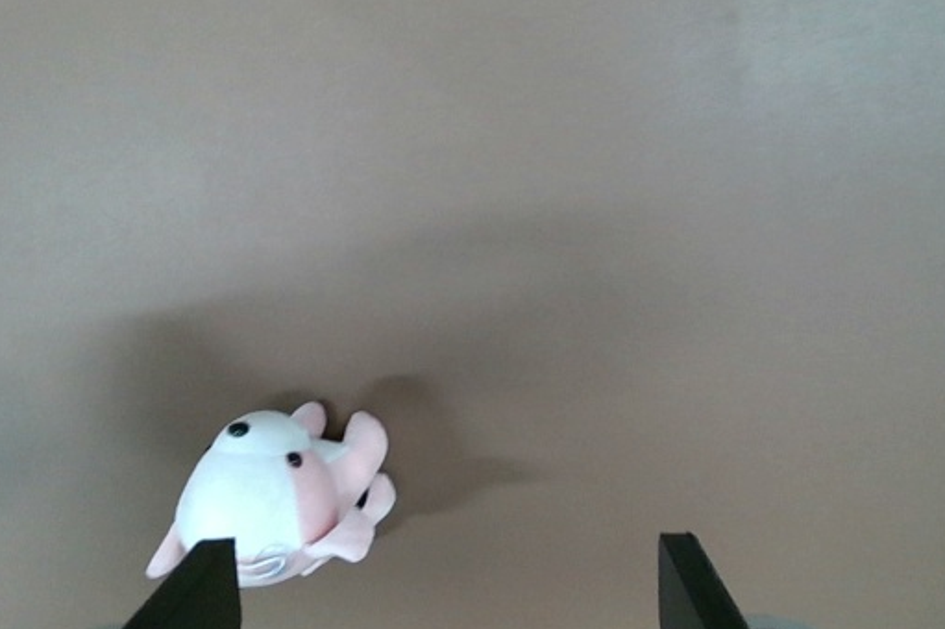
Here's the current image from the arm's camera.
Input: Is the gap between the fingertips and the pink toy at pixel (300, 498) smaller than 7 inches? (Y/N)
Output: N
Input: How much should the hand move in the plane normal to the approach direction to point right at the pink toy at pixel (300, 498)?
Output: left: 4.4 inches / down: 4.3 inches
